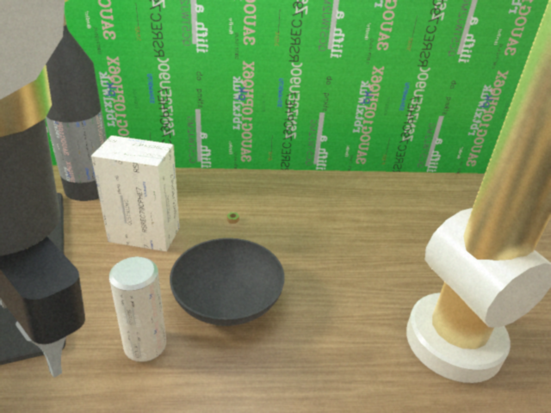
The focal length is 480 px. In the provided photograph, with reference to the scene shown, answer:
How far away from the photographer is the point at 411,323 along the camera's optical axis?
63.2 centimetres

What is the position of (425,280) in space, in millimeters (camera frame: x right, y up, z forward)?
(233, -114, 745)

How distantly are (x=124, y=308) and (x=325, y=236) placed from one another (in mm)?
384

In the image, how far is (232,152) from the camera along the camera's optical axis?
1.101m

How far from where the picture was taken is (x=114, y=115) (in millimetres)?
1031

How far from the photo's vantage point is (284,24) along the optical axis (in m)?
0.938

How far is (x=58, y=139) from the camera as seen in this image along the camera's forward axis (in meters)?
0.787

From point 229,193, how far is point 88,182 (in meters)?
0.250

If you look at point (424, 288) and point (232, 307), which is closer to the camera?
point (232, 307)

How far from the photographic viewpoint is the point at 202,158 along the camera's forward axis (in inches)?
43.56

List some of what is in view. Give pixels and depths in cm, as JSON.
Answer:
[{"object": "can", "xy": [139, 308], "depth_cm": 53.8}, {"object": "bowl", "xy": [226, 281], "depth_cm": 71.2}, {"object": "box", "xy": [138, 192], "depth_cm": 70.2}, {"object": "bottle", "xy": [74, 117], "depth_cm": 76.3}]

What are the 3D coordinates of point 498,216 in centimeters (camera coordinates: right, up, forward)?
(22.7, -1.0, 48.9)

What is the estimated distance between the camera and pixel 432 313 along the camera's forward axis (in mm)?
644

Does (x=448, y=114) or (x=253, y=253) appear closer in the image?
(x=253, y=253)

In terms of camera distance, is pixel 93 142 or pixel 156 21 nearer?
pixel 93 142

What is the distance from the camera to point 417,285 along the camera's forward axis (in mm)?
735

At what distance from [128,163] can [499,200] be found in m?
0.476

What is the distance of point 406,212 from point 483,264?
1.210 ft
